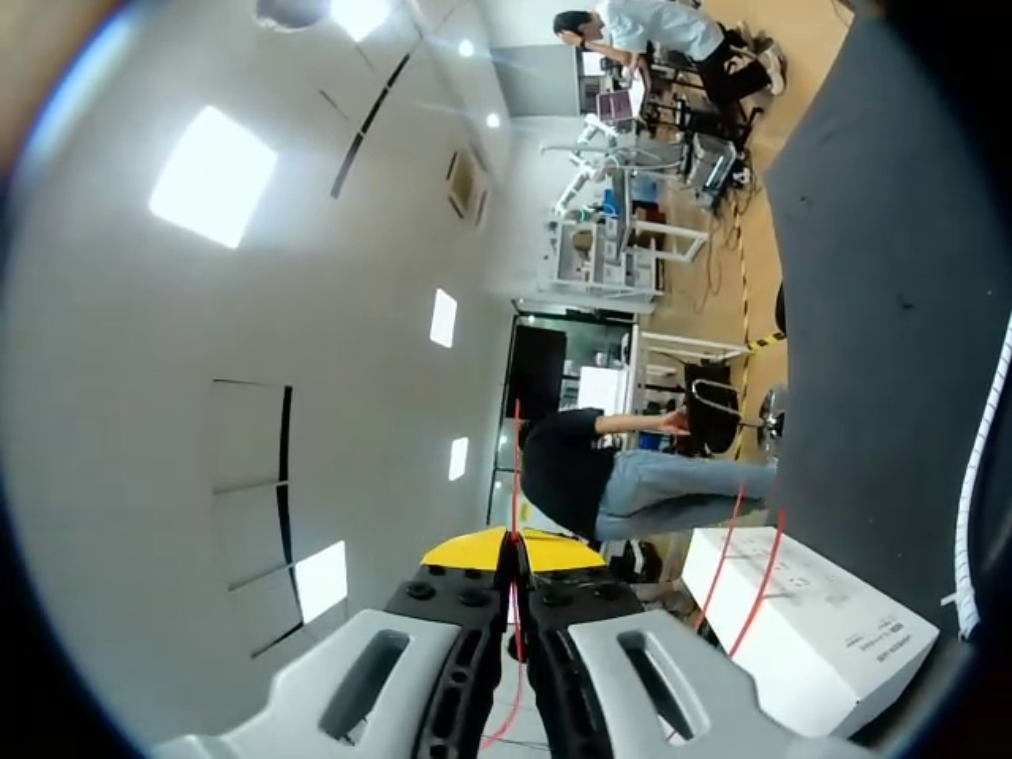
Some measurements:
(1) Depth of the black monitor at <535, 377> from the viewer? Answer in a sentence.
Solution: From the lens, the black monitor at <535, 377> is about 217.8 cm away.
